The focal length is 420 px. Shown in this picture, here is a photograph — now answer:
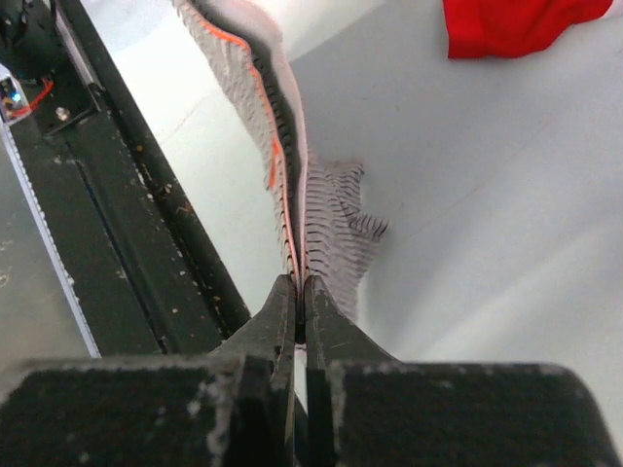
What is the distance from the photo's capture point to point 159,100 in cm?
48.5

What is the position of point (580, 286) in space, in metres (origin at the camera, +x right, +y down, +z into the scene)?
(0.245, 0.048, 0.382)

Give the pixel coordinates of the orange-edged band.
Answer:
(263, 108)

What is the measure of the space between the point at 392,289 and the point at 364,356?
330 mm

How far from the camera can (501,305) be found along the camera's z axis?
386mm

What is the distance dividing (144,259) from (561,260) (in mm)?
410

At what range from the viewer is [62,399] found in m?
0.032

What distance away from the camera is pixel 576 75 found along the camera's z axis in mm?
430

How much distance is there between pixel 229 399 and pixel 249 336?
0.190ft

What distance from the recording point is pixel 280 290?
0.123m

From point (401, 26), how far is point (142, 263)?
1.259ft

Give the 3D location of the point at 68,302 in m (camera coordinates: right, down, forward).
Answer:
(-0.256, 0.072, 0.434)

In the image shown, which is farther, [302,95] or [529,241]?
[302,95]

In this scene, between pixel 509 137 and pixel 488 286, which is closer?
pixel 488 286

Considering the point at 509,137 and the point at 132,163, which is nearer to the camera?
the point at 509,137

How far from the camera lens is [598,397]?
14.15 inches

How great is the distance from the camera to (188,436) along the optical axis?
0.031 meters

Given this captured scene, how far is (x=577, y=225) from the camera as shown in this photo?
394 mm
